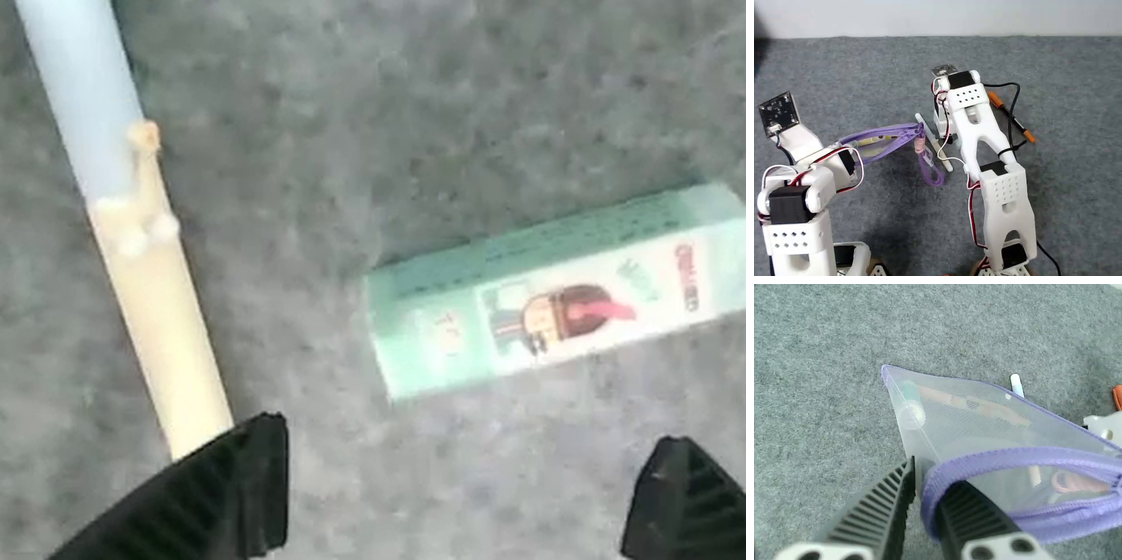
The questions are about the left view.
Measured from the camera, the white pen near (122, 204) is 5.4 inches away.
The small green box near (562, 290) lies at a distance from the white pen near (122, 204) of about 2.7 inches.
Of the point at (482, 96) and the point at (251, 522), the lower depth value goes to the point at (251, 522).
